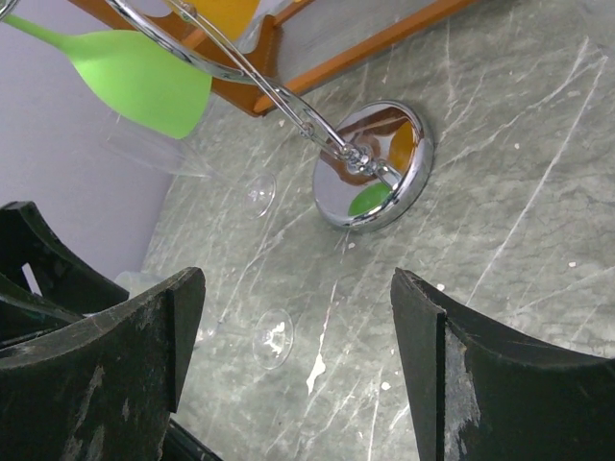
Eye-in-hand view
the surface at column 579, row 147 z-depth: 11.8 in
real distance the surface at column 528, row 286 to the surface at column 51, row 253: 14.3 in
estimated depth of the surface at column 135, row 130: 17.4 in
